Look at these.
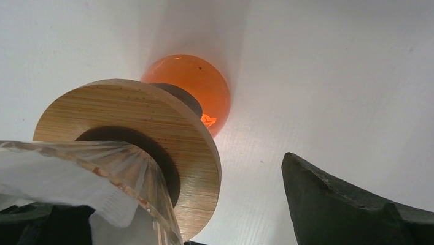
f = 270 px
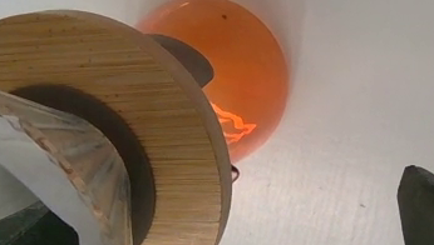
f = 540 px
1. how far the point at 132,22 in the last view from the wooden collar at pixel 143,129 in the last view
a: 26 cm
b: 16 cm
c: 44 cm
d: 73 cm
b
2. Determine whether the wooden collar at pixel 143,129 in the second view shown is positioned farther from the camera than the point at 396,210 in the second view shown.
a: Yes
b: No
b
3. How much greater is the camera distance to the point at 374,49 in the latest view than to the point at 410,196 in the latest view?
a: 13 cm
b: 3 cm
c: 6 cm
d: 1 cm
a
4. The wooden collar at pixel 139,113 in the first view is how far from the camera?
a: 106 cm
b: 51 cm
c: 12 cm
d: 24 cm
c
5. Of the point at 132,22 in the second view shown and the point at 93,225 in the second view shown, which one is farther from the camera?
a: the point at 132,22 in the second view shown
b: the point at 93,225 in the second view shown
a
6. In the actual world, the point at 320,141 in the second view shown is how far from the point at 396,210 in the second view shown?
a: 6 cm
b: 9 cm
a
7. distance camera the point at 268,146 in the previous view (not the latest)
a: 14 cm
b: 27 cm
b
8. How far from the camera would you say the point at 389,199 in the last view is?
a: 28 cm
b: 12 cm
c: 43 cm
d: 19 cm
a
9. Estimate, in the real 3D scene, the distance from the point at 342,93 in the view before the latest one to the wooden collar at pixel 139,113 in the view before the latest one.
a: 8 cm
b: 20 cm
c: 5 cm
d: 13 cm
b
